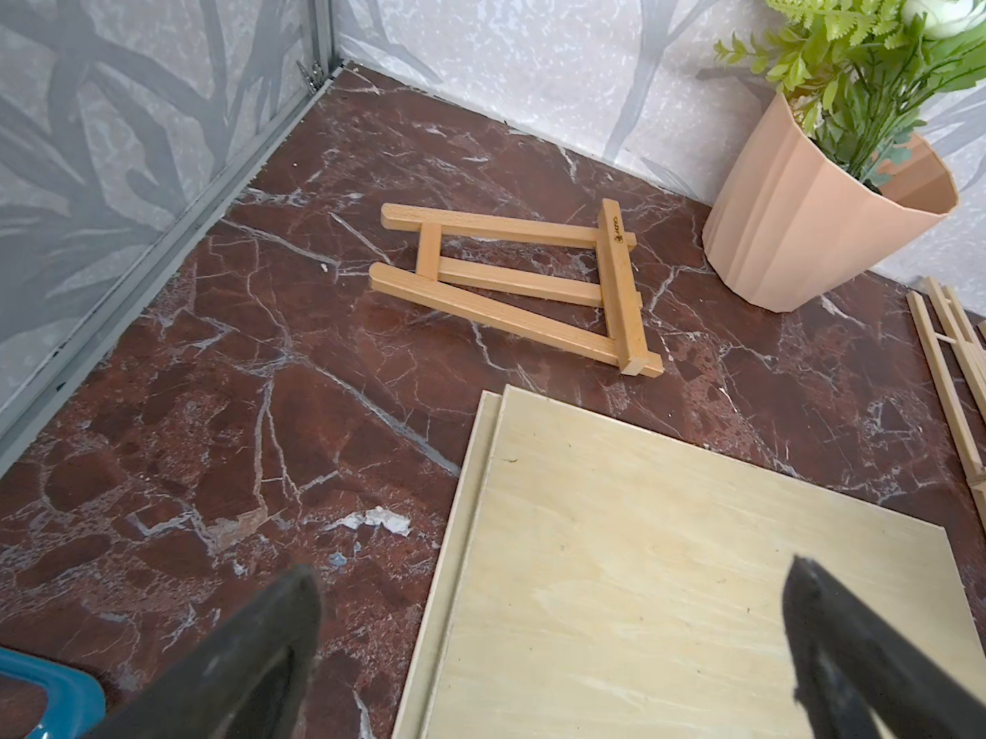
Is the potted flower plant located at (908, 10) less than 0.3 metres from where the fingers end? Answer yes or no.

No

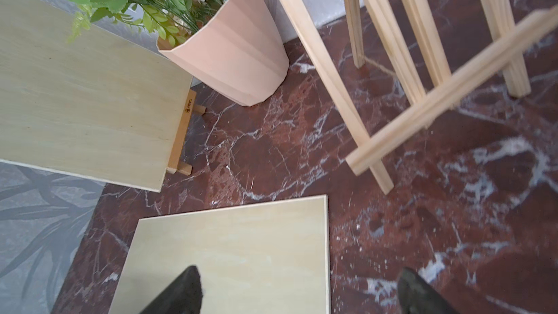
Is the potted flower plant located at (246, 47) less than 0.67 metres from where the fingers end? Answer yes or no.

Yes

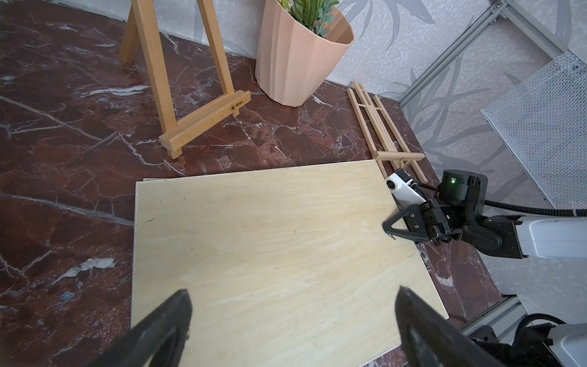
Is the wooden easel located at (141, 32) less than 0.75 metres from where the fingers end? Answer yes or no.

Yes

